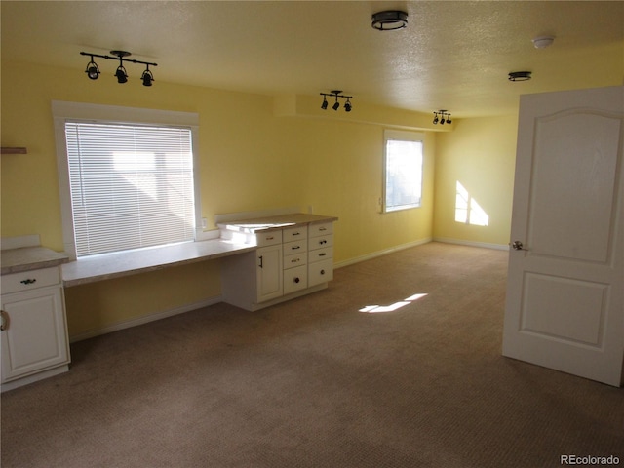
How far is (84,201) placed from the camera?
152 inches

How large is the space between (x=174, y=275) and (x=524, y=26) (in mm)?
3750

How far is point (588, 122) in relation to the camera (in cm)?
298

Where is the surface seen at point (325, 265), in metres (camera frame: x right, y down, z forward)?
(0.16, 0.39, 5.38)

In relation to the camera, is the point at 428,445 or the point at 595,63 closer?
the point at 428,445

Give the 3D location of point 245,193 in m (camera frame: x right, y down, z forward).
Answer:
(-0.79, -0.48, 5.14)

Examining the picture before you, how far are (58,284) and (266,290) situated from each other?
6.70 feet

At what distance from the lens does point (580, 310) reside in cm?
314

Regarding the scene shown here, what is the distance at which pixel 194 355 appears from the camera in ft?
11.9

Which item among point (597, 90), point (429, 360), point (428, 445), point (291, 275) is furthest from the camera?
point (291, 275)

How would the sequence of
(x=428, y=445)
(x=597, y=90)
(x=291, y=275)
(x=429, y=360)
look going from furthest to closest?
(x=291, y=275)
(x=429, y=360)
(x=597, y=90)
(x=428, y=445)

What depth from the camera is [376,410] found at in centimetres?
280

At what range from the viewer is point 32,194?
3578 mm

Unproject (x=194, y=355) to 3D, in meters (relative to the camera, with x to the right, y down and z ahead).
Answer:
(-0.98, 1.01, 3.62)

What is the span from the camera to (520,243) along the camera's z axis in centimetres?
337

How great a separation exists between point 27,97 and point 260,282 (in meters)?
2.62

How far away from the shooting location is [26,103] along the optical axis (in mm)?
3488

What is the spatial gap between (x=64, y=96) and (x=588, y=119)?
13.3 feet

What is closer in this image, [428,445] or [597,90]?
[428,445]

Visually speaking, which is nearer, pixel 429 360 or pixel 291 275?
pixel 429 360

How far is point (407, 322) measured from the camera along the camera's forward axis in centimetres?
434

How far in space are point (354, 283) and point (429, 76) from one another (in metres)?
2.78

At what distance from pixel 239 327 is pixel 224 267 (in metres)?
0.94
